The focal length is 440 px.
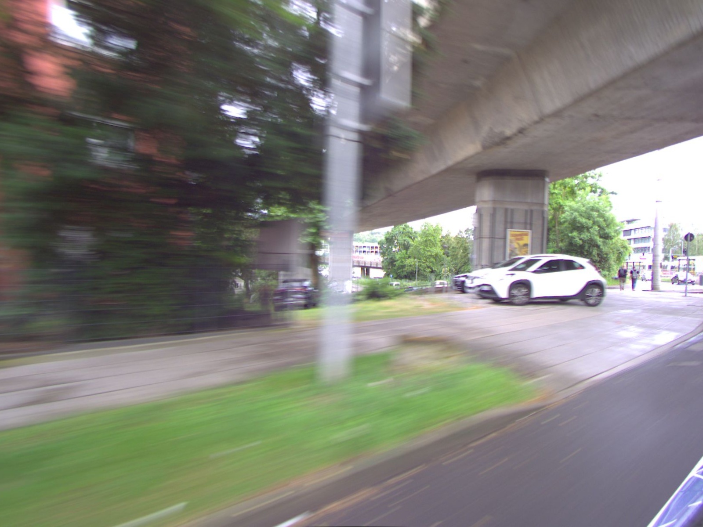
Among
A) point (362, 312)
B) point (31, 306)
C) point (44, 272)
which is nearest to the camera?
point (44, 272)

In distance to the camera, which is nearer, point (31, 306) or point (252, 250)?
point (31, 306)

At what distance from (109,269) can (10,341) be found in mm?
2448

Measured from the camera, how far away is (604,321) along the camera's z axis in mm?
9694

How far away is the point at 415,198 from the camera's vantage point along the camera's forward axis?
118ft

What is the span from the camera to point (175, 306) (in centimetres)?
727

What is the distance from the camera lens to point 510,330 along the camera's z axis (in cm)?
810

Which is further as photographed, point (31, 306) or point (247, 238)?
point (247, 238)

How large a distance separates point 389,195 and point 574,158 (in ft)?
48.7

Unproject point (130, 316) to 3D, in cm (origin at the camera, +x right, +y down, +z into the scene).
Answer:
(-335, 77, 668)

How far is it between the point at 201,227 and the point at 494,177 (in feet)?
64.6

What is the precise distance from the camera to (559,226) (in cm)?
4494

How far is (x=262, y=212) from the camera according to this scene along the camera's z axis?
7.54 metres

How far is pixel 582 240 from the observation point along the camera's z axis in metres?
40.4

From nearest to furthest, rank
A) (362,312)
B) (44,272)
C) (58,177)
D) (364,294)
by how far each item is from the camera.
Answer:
(58,177)
(44,272)
(362,312)
(364,294)

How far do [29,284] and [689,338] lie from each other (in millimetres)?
11318

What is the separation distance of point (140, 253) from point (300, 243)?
2047cm

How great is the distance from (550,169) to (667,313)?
1459cm

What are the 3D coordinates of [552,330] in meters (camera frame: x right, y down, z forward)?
(3.94, 1.26, 8.50)

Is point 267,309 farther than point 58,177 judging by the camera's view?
Yes

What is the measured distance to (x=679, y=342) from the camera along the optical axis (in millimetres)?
8029

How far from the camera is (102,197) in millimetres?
6613

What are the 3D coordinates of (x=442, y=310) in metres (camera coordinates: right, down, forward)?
(2.30, 1.15, 11.01)
